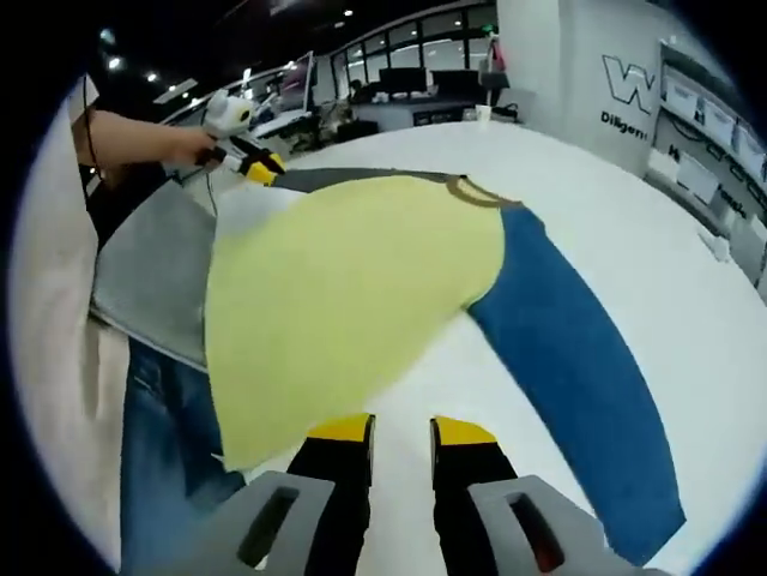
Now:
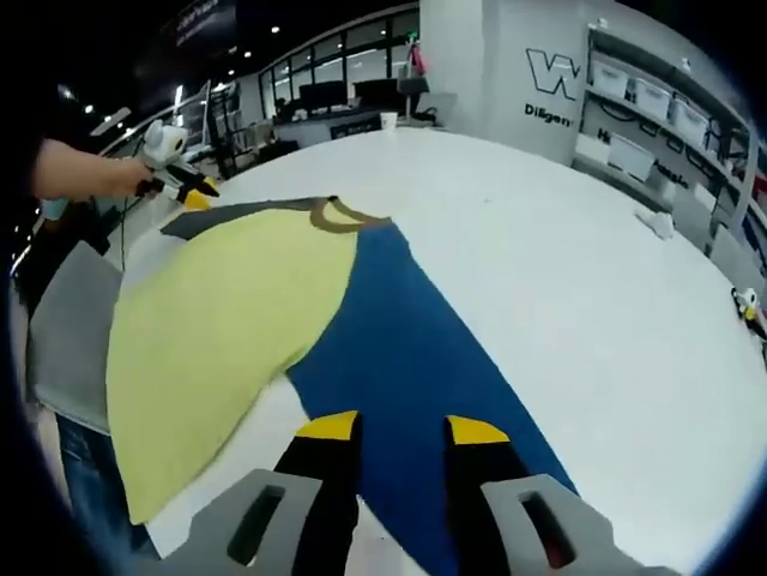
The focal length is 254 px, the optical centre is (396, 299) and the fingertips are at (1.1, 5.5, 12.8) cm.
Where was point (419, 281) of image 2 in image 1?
[559, 260]
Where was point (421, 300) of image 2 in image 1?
[562, 277]
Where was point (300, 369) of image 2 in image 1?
[482, 310]
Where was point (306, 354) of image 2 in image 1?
[482, 297]
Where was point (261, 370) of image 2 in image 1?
[440, 307]
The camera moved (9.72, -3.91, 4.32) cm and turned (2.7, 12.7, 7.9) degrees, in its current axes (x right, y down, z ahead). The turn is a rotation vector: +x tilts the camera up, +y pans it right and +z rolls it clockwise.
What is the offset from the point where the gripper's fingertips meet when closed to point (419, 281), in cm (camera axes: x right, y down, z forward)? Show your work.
In image 1: (559, 260)
Lens distortion: too large to triangulate
Estimated depth ≈ 23.6 cm
Right of the camera = (x - centre x) · depth / focal length = (419 - 396) · 23.6 / 254 = 2.1 cm
Down from the camera = (y - centre y) · depth / focal length = (281 - 299) · 23.6 / 254 = -1.7 cm
Offset = (right, down, depth) - fingertips = (2.1, -1.7, 23.6) - (1.1, 5.5, 12.8) = (1.0, -7.2, 10.8) cm
Between the fingers? no
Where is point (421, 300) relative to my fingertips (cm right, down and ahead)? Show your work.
In image 1: (562, 277)
Lens distortion: too large to triangulate
Estimated depth ≈ 22.1 cm
Right of the camera = (x - centre x) · depth / focal length = (421 - 396) · 22.1 / 254 = 2.2 cm
Down from the camera = (y - centre y) · depth / focal length = (300 - 299) · 22.1 / 254 = 0.1 cm
Offset = (right, down, depth) - fingertips = (2.2, 0.1, 22.1) - (1.1, 5.5, 12.8) = (1.1, -5.4, 9.3) cm
Between the fingers? no
